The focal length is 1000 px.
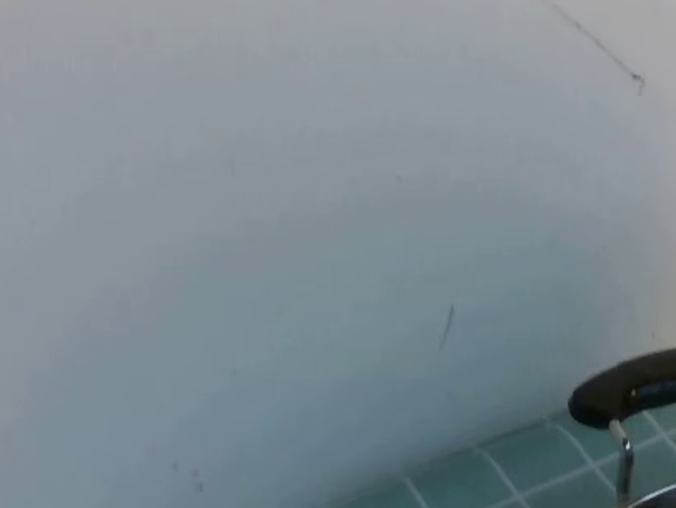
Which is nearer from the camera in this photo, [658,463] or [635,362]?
[635,362]

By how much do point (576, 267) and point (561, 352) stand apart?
0.06 m

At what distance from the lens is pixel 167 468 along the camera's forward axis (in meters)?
0.55

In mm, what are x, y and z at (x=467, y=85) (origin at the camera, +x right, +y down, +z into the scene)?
(65, -85, 514)

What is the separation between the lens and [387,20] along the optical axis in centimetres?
47.8

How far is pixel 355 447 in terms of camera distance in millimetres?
600

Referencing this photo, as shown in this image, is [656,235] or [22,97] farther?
[656,235]

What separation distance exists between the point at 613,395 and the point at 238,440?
0.763ft

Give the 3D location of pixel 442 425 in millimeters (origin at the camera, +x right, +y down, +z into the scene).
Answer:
(65, 107, 624)

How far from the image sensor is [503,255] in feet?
1.90

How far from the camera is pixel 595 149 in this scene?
1.869 ft

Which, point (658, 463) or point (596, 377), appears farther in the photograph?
point (658, 463)

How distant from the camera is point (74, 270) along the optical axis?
46.9cm

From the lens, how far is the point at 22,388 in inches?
19.11

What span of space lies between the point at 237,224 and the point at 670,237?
11.47 inches

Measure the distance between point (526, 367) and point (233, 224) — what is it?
0.775 ft

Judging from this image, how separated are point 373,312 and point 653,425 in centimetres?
21.5

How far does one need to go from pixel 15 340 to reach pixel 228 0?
0.18 m

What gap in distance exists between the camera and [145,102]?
446mm

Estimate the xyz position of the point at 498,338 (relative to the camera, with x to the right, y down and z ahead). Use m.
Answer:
(0.098, 0.052, 0.610)

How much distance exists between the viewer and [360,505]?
0.61m
